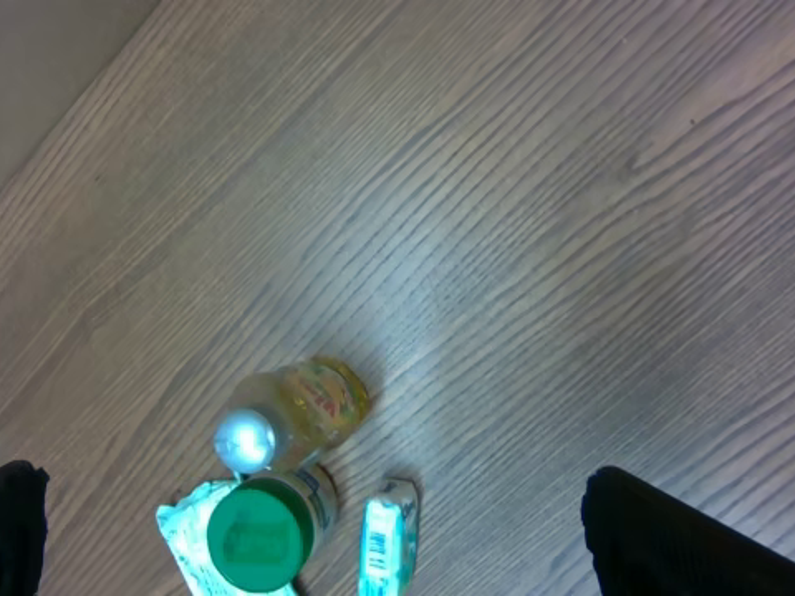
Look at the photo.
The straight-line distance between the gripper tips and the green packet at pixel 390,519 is 275 millimeters.
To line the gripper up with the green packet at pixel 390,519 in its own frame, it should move 39 millimeters right and 202 millimeters down.
